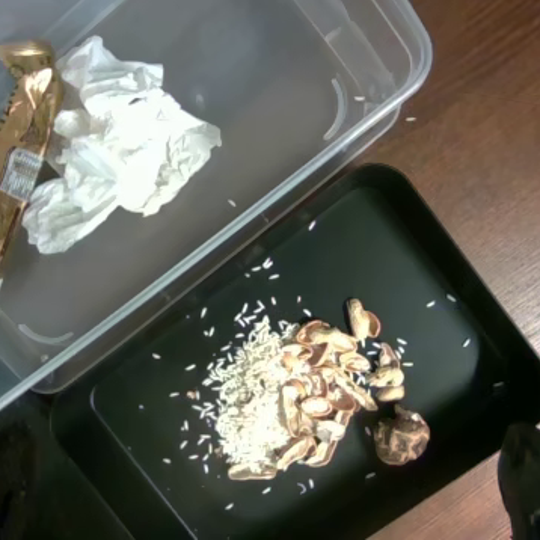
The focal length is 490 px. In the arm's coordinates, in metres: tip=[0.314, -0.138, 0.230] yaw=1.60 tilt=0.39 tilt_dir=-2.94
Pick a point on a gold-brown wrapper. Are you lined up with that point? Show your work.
Gold-brown wrapper: at (21, 135)
Spot straight below the gripper: (290, 303)
Gap right in the picture: about -0.167 m
Gap up in the picture: about 0.106 m
Picture right, in the arm's axes = (cos(yaw), sin(yaw)) = (cos(1.60), sin(1.60)) = (-0.029, 1.000)
Picture up, in the arm's axes = (-sin(yaw), cos(yaw)) = (-1.000, -0.029)
Move = gap right * picture right + gap up * picture up = -0.167 * (-0.029, 1.000) + 0.106 * (-1.000, -0.029) = (-0.101, -0.170) m
Target = tip + move = (0.314, -0.138) + (-0.101, -0.170) = (0.213, -0.308) m
Length of the move = sqrt((-0.101)^2 + (-0.170)^2) = 0.198 m
Lined up (within 0.02 m)? 0.198 >= 0.02, so no
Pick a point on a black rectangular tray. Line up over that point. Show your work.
Black rectangular tray: at (361, 245)
Spot straight below the gripper: (290, 303)
Gap right in the picture: about 0.045 m
Gap up in the picture: about 0.039 m
Picture right, in the arm's axes = (cos(yaw), sin(yaw)) = (cos(1.60), sin(1.60)) = (-0.029, 1.000)
Picture up, in the arm's axes = (-sin(yaw), cos(yaw)) = (-1.000, -0.029)
Move = gap right * picture right + gap up * picture up = 0.045 * (-0.029, 1.000) + 0.039 * (-1.000, -0.029) = (-0.040, 0.044) m
Target = tip + move = (0.314, -0.138) + (-0.040, 0.044) = (0.274, -0.094) m
Length of the move = sqrt((-0.040)^2 + 0.044^2) = 0.059 m
Lined up to begin with (within 0.02 m)? 0.059 >= 0.02, so no
